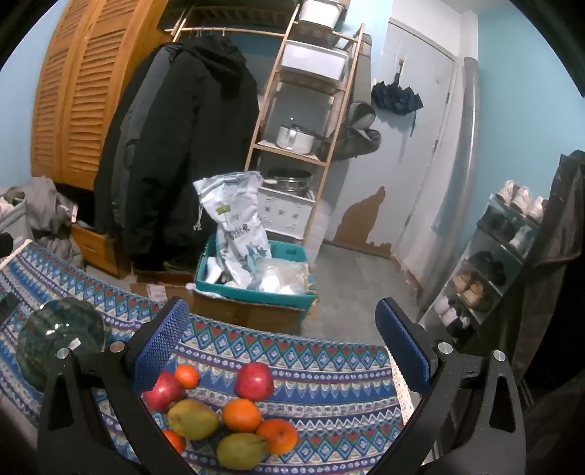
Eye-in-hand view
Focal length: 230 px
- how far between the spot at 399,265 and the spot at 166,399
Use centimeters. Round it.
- 190 centimeters.
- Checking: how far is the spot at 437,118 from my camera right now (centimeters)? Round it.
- 130 centimeters.
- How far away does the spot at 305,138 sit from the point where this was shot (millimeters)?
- 794 millimeters.
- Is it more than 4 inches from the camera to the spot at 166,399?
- Yes.
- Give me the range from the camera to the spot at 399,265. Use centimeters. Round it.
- 173 centimeters.
